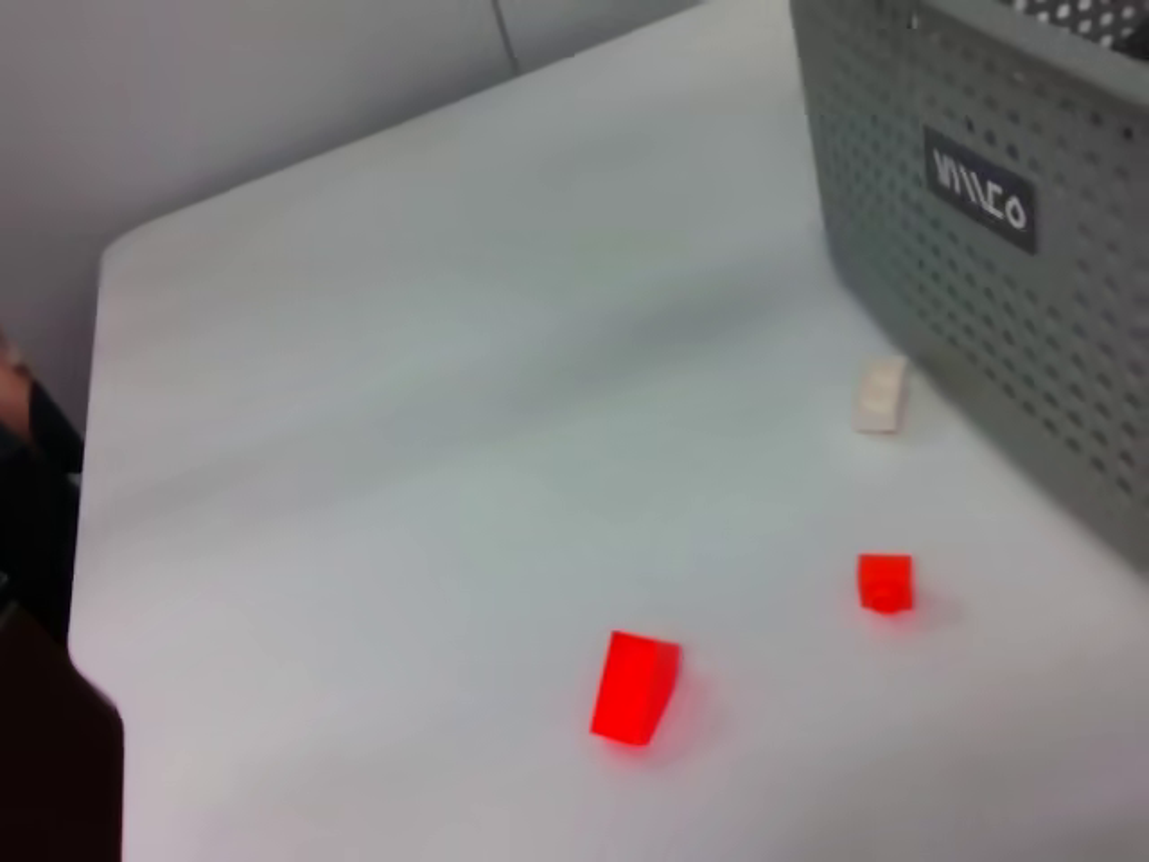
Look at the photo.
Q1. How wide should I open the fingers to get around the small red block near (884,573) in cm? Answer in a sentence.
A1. Measured across, the small red block near (884,573) comes to 1.6 cm.

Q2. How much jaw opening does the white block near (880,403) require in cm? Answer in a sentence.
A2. The real-world width of the white block near (880,403) is close to 1.6 cm.

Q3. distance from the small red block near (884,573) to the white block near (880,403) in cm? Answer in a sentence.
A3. The small red block near (884,573) and the white block near (880,403) sit about 8.3 cm from each other.

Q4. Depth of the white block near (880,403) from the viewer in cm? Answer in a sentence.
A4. The white block near (880,403) has a depth from the camera of 39.5 cm.

